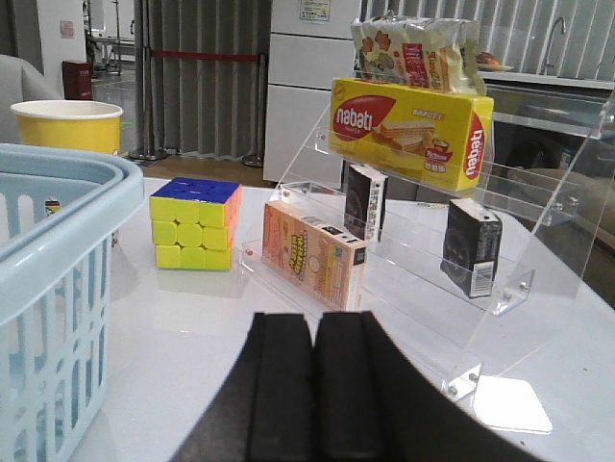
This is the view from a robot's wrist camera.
which of the yellow-and-red wafer box and the spot at pixel <109, 213> does the camera see from farther away
Answer:
The yellow-and-red wafer box
What's the 3D distance the spot at pixel <591, 149> to the spot at pixel <307, 402>?
Answer:
40.8 cm
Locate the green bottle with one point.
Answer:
Green bottle not found
